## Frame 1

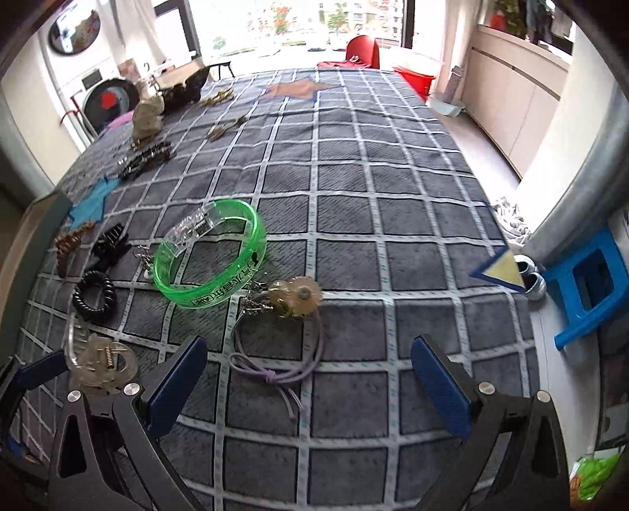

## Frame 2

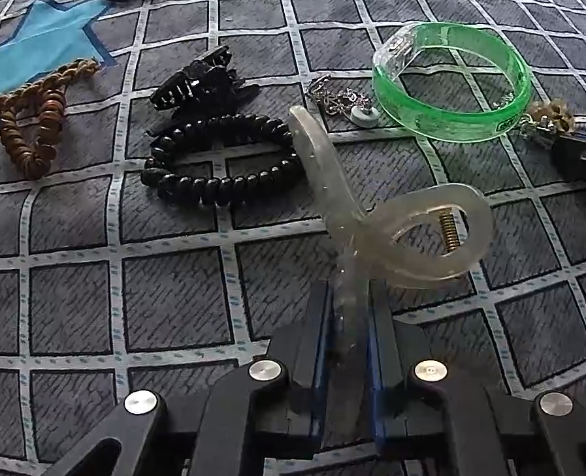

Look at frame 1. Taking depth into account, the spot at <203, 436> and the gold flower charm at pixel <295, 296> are 91 millimeters apart.
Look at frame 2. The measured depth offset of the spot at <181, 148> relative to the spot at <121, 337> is 28 millimeters.
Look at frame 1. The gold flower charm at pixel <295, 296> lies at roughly 119 millimeters from the camera.
